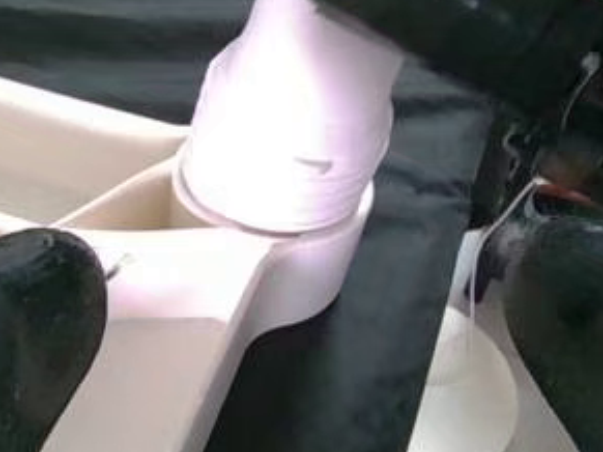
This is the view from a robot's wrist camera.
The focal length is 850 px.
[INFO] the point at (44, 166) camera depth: 263 mm.
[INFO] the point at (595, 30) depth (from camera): 140 mm.
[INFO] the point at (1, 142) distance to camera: 263 mm.
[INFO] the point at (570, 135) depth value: 152 mm.
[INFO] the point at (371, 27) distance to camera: 155 mm.
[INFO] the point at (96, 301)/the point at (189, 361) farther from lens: The point at (189, 361).
